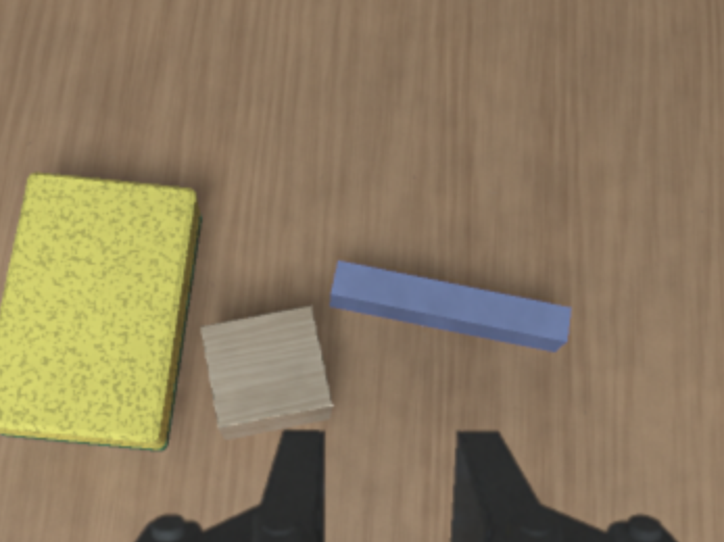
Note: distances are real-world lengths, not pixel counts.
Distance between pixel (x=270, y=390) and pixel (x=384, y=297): 58 mm
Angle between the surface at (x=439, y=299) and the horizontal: 0°
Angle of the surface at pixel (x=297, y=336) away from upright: 90°
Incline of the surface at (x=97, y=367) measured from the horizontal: 0°
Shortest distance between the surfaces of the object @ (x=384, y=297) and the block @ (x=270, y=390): 11 mm
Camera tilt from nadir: 20°
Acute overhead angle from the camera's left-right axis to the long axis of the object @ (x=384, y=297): 11°
